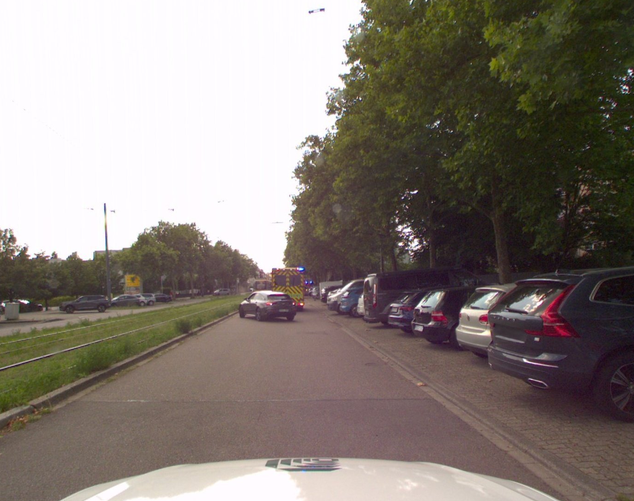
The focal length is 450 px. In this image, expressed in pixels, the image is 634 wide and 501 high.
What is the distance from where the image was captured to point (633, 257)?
89.2 feet

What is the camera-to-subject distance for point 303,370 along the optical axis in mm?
8310

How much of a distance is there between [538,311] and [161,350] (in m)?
8.85

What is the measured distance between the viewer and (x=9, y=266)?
1541 inches

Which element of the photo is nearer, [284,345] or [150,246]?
[284,345]

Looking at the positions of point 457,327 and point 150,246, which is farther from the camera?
point 150,246

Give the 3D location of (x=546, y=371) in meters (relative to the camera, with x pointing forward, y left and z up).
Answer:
(4.96, -2.51, -1.32)

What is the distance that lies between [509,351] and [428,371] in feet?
8.42

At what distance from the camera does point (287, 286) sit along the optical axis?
29.7 meters

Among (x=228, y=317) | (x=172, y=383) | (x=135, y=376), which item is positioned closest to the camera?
(x=172, y=383)

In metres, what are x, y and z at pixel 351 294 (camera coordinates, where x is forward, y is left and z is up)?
(22.85, -1.72, -2.23)

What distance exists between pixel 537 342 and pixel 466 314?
353 cm

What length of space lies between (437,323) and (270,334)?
21.3 ft

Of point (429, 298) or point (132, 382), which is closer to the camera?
point (132, 382)

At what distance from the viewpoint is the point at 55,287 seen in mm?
45931

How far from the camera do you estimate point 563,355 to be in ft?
16.1

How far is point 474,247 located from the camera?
90.1ft

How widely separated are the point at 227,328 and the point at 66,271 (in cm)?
4437

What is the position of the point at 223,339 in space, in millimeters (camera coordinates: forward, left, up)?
(13301, 2861, -2685)

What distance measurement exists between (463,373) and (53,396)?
6.36 m

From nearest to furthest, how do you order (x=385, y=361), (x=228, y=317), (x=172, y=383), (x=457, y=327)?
(x=172, y=383) → (x=457, y=327) → (x=385, y=361) → (x=228, y=317)

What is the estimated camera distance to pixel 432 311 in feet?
34.2

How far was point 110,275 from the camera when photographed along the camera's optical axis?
187 feet
